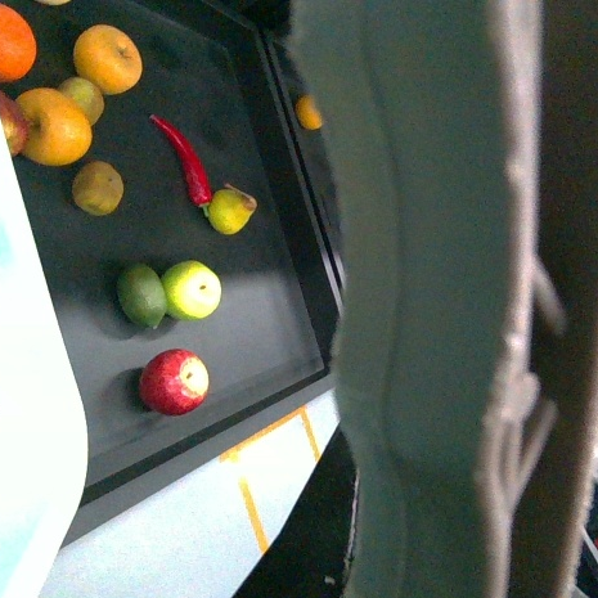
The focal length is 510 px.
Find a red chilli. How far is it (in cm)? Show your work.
Position in the image: (199, 193)
Edges: (165, 120), (207, 203)
Span in pixels = √((207 − 165)² + (203 − 120)²) = 93 px
True span ≈ 13.5 cm
Depth = focal length × true span / span in pixels = 510 × 13.5 / 93 = 74.0 cm
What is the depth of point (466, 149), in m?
0.06
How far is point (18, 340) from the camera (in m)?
0.21
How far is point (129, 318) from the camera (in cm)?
62.5
